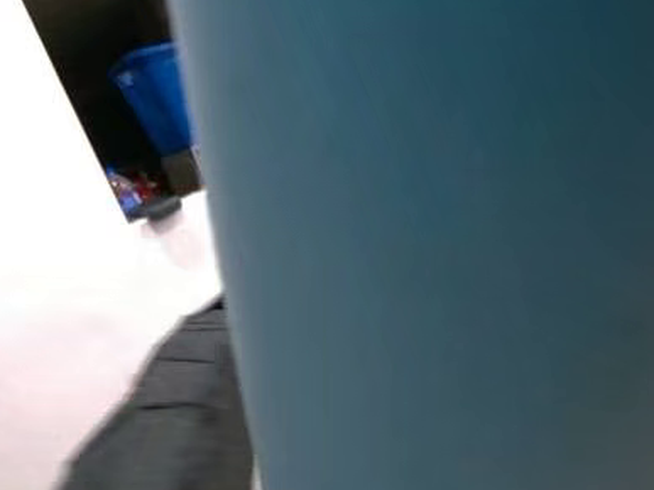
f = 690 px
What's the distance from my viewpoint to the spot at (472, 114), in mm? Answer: 48 millimeters
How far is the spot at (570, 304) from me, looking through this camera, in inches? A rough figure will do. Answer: 2 inches
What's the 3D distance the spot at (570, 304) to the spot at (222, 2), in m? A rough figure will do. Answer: 0.04 meters
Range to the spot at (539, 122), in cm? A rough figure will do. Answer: 5 centimeters
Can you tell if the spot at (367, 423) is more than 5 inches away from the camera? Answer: No
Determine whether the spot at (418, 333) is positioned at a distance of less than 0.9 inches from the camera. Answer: No
